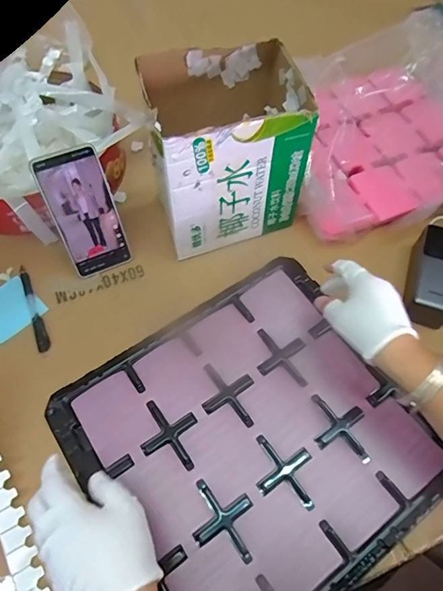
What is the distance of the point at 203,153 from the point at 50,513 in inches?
14.70

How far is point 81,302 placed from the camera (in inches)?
22.44

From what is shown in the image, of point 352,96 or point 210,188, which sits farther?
point 352,96

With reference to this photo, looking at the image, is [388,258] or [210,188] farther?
[388,258]

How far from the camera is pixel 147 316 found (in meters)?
0.588

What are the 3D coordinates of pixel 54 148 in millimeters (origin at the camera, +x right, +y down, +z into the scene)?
(-261, -229, 665)

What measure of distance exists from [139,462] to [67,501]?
0.344ft

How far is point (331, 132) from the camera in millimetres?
687

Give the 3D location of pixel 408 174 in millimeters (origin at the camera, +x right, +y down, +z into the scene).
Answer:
(282, -183, 644)

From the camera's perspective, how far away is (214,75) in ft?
1.750

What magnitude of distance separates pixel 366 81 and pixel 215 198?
473 mm

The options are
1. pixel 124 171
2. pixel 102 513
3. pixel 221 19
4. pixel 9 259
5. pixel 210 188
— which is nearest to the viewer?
pixel 102 513

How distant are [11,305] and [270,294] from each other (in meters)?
0.343

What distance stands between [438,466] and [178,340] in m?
0.324

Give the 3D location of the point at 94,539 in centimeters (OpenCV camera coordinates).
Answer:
(-10.3, 19.9, 34.8)

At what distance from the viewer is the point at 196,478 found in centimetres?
45.9

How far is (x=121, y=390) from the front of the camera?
1.657 feet

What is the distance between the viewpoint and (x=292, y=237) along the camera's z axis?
632 mm

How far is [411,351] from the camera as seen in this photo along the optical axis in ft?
1.381

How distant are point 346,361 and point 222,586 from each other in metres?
0.278

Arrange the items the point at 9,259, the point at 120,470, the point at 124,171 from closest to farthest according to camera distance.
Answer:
1. the point at 120,470
2. the point at 9,259
3. the point at 124,171

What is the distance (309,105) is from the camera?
48.1cm

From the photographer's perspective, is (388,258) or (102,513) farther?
(388,258)
